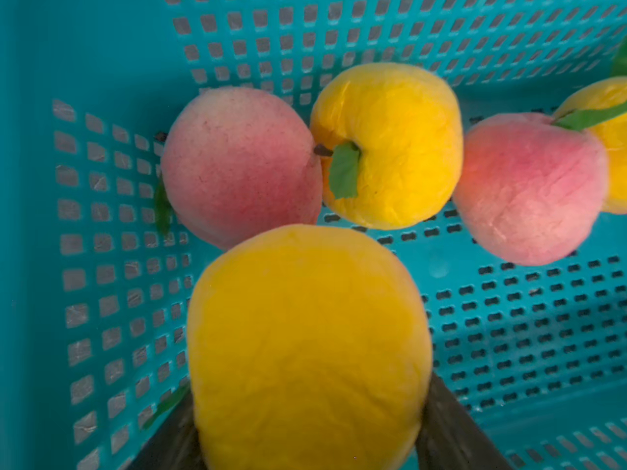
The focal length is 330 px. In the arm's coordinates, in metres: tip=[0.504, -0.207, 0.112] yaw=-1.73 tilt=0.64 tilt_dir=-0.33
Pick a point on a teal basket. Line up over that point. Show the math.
Teal basket: at (611, 358)
Going straight down, the gripper lands at: (315, 383)
Gap right in the image ≈ 0.202 m
Gap up in the image ≈ -0.027 m (measured parallel to the ground, though from here the point appears above the landing spot)
Image right, in the arm's axes = (cos(yaw), sin(yaw)) = (cos(-1.73), sin(-1.73)) = (-0.159, -0.987)
Image up, in the arm's axes = (-sin(yaw), cos(yaw)) = (0.987, -0.159)
Move = gap right * image right + gap up * image up = 0.202 * (-0.159, -0.987) + (-0.027) * (0.987, -0.159) = (-0.059, -0.195) m
Target = tip + move = (0.504, -0.207) + (-0.059, -0.195) = (0.445, -0.402) m
Length of the move = sqrt((-0.059)^2 + (-0.195)^2) = 0.204 m
Lined up to begin with (within 0.02 m)? 0.204 >= 0.02, so no
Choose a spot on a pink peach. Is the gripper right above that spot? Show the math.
Pink peach: at (241, 166)
Going straight down, the gripper lands at: (315, 383)
Gap right in the image ≈ -0.026 m
Gap up in the image ≈ 0.066 m
Image right, in the arm's axes = (cos(yaw), sin(yaw)) = (cos(-1.73), sin(-1.73)) = (-0.159, -0.987)
Image up, in the arm's axes = (-sin(yaw), cos(yaw)) = (0.987, -0.159)
Move = gap right * image right + gap up * image up = -0.026 * (-0.159, -0.987) + 0.066 * (0.987, -0.159) = (0.069, 0.015) m
Target = tip + move = (0.504, -0.207) + (0.069, 0.015) = (0.573, -0.192) m
Length of the move = sqrt(0.069^2 + 0.015^2) = 0.071 m
Lined up (within 0.02 m)? 0.071 >= 0.02, so no
